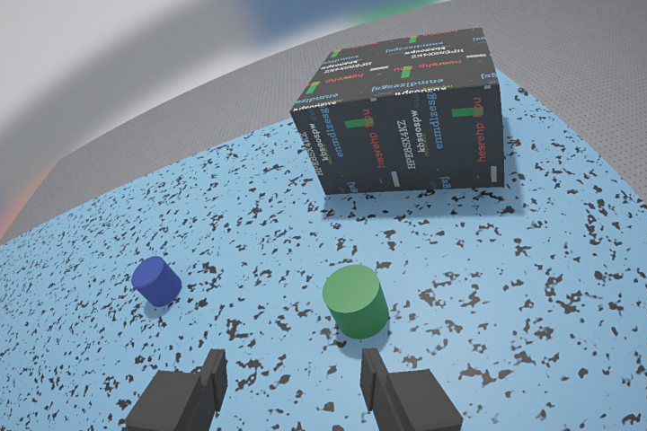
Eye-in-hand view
### you're the gripper. is the box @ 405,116 less than 40 cm from your fingertips? True or false?
True.

### fingertips to the cylinder @ 356,301, full move in tool frame pls
Measure in centimetres. Positive means right and up and forward.
(3.7, 0.3, 7.6)

### would 13 cm of forward travel leave the gripper short of the cylinder @ 156,281
True or false?
True.

### What side-to-side motion aligns the claw with the cylinder @ 156,281? Measure in centimetres. Count right as positive.
-12.1

